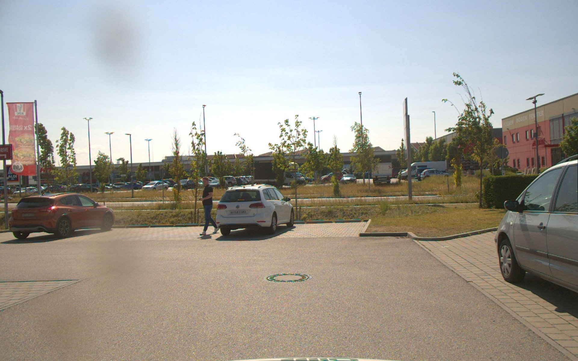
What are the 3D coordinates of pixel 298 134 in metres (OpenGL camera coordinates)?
(0.21, 1.95, -23.23)

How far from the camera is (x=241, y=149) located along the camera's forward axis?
54.3 metres

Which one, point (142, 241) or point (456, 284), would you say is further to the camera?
point (142, 241)

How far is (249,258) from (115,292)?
334 cm

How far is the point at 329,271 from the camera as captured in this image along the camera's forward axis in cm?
810

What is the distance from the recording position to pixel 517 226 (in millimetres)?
6869

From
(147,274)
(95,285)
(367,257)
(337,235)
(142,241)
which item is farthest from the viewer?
(142,241)

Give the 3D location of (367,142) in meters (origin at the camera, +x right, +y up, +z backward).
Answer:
(7.93, 3.59, -52.09)

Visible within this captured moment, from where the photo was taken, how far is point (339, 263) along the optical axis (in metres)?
8.98

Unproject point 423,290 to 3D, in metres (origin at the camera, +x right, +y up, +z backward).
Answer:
(1.80, -1.49, -6.73)

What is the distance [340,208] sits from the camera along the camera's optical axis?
26772 mm

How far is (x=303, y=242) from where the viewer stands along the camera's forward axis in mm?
12278

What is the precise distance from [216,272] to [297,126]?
15738mm

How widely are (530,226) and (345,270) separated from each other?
3.10 meters

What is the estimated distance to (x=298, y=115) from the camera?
23.4 meters

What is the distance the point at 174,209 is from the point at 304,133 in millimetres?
10378

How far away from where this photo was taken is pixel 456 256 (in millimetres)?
9455

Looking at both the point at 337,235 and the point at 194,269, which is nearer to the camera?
the point at 194,269

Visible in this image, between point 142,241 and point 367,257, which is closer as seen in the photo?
point 367,257

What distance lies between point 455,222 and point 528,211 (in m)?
8.51

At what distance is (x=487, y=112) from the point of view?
889 inches

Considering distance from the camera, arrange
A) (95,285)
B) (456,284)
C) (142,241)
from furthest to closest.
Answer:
(142,241) > (95,285) > (456,284)

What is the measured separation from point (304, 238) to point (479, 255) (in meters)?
5.08
